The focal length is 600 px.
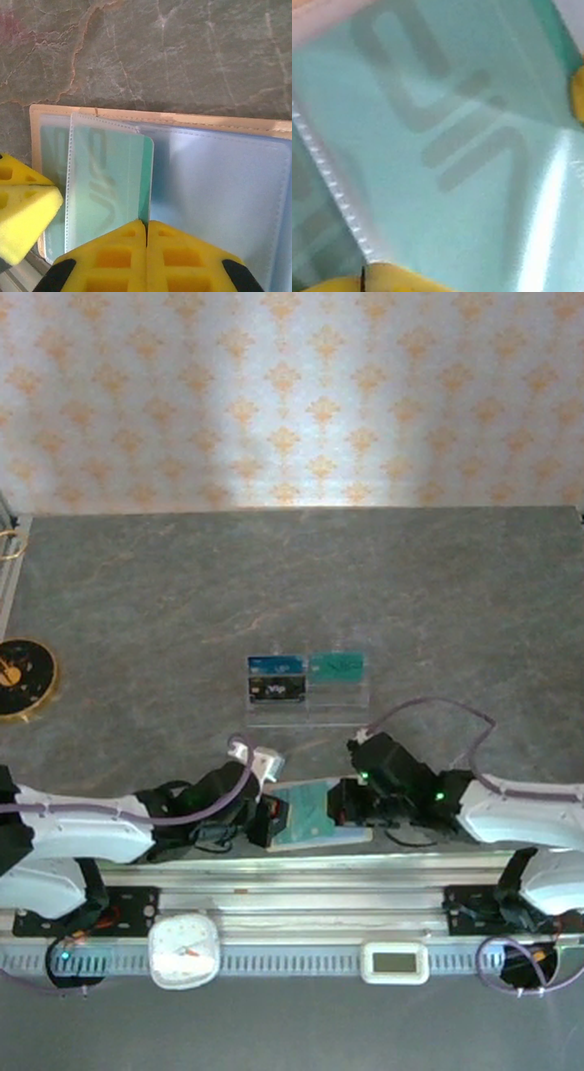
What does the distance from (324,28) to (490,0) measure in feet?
0.114

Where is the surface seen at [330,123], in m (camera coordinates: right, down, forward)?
(-0.018, -0.004, 0.098)

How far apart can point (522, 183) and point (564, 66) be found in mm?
26

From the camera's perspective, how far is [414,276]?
3.55 inches

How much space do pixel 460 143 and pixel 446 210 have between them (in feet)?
0.040

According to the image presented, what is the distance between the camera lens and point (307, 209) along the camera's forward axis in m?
0.096

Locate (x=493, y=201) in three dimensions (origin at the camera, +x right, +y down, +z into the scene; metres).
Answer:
(0.010, 0.010, 0.115)

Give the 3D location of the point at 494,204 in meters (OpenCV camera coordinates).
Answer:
(0.010, 0.011, 0.115)

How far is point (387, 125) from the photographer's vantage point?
4.07 inches

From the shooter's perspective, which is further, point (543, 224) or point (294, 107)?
point (543, 224)

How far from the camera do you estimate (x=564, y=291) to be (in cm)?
12.3

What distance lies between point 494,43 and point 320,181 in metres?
0.044

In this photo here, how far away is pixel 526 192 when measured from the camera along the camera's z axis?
11.9cm

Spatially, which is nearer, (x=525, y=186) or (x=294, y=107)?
(x=294, y=107)

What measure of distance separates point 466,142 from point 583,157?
2.8cm

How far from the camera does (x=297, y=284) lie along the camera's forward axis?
0.095 m

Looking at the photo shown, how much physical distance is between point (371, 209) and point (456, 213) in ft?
0.056

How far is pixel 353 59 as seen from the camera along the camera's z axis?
3.97 inches

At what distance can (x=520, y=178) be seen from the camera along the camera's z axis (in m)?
0.118

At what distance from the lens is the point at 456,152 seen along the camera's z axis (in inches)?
4.36
